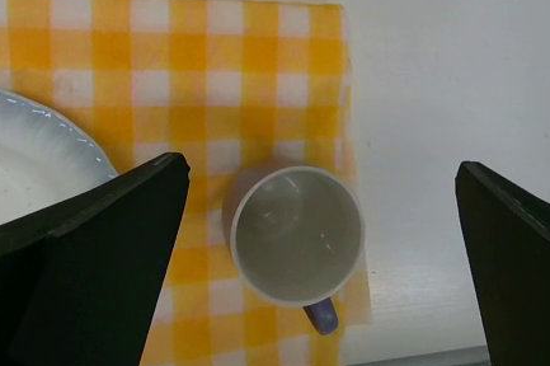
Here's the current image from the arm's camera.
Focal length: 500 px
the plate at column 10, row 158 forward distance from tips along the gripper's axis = 8.8 centimetres.
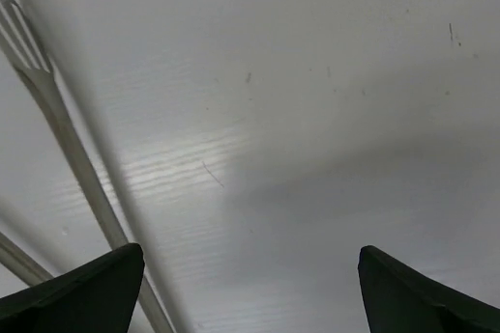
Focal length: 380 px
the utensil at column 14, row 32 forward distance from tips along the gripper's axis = 14.1 centimetres.
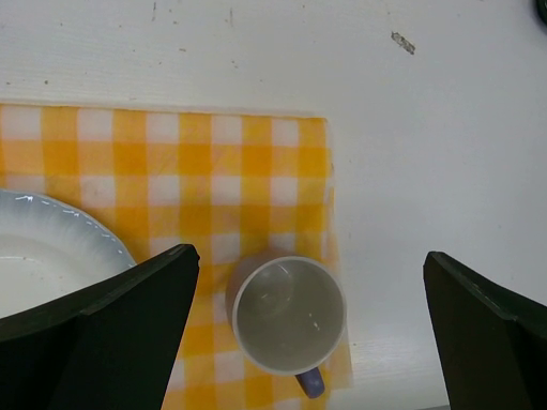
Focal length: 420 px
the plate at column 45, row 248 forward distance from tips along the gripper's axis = 8.6 centimetres.
